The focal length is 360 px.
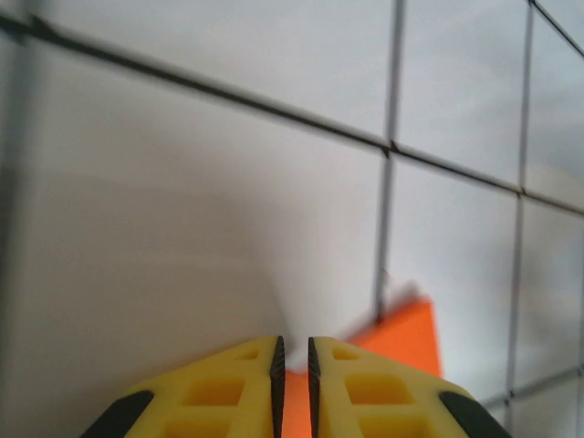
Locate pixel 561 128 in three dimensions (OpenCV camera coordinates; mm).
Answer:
(158, -54, 208)

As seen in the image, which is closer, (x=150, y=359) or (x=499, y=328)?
(x=150, y=359)

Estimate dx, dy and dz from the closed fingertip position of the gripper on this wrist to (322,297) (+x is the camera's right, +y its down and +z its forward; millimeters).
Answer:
(8, -12, 12)

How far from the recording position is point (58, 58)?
68 mm

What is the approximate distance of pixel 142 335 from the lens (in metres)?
0.077

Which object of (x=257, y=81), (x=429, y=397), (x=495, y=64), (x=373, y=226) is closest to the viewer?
(x=429, y=397)

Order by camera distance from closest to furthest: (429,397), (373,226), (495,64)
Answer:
(429,397), (373,226), (495,64)

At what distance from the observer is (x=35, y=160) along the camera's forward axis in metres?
0.066

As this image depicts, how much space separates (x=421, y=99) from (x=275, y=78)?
64 millimetres

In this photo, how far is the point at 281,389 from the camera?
8.5 centimetres

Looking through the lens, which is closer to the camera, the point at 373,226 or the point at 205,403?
the point at 205,403

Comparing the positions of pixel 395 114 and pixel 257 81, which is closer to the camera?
pixel 257 81

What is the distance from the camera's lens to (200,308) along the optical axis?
0.085 m

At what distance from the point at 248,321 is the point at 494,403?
0.461 feet

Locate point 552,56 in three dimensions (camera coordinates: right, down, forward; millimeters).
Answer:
(146, -92, 200)

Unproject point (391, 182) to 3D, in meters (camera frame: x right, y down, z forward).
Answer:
(0.035, -0.013, 0.123)

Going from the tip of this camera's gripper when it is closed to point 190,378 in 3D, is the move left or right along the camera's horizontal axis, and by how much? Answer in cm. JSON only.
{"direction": "left", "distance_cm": 2.1}

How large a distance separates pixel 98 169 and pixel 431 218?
0.112 metres

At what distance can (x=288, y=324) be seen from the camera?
0.099m

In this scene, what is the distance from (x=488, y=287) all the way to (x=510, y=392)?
5.8 centimetres

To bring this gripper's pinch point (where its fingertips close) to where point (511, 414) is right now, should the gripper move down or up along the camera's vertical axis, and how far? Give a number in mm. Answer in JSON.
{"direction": "down", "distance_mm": 61}

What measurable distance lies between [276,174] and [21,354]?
0.218 feet

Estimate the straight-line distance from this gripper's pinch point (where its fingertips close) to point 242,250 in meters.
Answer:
0.030

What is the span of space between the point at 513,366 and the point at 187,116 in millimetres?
188

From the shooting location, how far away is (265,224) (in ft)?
0.310

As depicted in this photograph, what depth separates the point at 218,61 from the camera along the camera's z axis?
0.087 meters

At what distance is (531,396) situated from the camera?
0.188 metres
